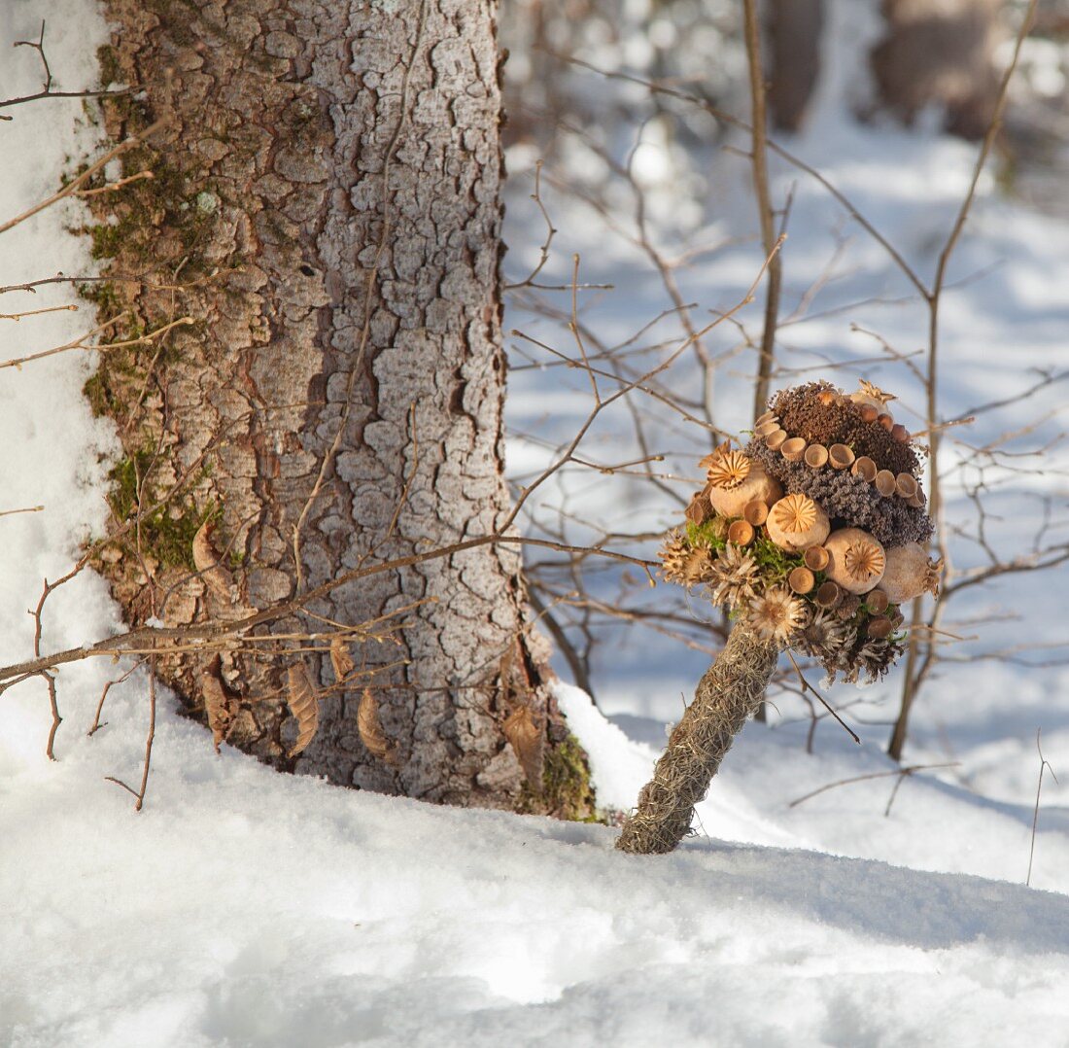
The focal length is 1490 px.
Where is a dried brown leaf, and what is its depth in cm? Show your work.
Position in the image: (301, 705)
Endpoints: (298, 662), (305, 748)
Size in pixels = sqrt((305 - 298)^2 + (748 - 662)^2) = 86 px
True size ≈ 5.1 cm
Depth = focal length * true size / size in pixels = 1490 * 5.1 / 86 = 88.4 cm
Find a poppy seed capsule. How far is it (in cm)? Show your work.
Position in the image: (738, 482)
Endpoints: (708, 476), (781, 493)
Size in pixels = sqrt((781 - 708)^2 + (493 - 476)^2) = 75 px
True size ≈ 3.8 cm
Depth = focal length * true size / size in pixels = 1490 * 3.8 / 75 = 75.5 cm
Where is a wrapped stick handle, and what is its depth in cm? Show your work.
Position in the image: (699, 744)
Endpoints: (637, 853), (759, 639)
Size in pixels = sqrt((759 - 637)^2 + (853 - 639)^2) = 246 px
True size ≈ 13.5 cm
Depth = focal length * true size / size in pixels = 1490 * 13.5 / 246 = 81.8 cm
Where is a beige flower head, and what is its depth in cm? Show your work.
Position in the image: (733, 577)
Endpoints: (727, 608), (739, 545)
Size in pixels = sqrt((739 - 727)^2 + (608 - 545)^2) = 64 px
True size ≈ 3.3 cm
Depth = focal length * true size / size in pixels = 1490 * 3.3 / 64 = 76.8 cm
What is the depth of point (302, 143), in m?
0.887
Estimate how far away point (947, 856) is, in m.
1.129
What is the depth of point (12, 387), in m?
0.900
